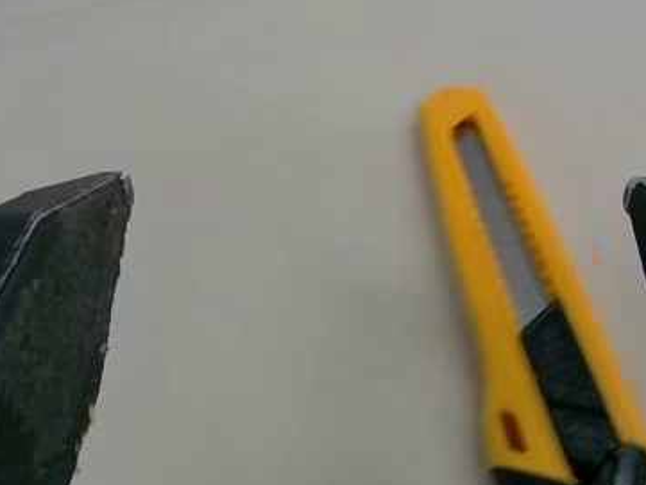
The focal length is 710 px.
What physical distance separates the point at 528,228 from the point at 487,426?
0.187 feet

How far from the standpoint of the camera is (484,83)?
0.26 m

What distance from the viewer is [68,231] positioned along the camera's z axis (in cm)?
7.9

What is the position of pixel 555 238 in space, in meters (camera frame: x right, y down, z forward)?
(0.062, -0.001, 0.183)

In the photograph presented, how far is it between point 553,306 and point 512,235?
0.03m

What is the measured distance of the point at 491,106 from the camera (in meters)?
0.23

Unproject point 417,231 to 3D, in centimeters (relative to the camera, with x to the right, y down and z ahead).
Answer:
(2.9, -0.4, 21.4)

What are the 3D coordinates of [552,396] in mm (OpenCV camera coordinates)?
(51, 35, 156)

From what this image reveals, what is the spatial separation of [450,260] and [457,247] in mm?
10

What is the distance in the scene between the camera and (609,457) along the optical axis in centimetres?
14.3

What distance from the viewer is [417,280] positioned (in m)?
0.20

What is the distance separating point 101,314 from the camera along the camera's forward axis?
8.9 centimetres

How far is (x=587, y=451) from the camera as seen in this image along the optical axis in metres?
0.14

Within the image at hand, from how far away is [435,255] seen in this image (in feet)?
0.68

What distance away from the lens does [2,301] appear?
6.5 centimetres

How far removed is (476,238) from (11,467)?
0.479 feet

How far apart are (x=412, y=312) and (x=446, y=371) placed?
0.02 metres

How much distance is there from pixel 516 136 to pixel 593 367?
0.10 m
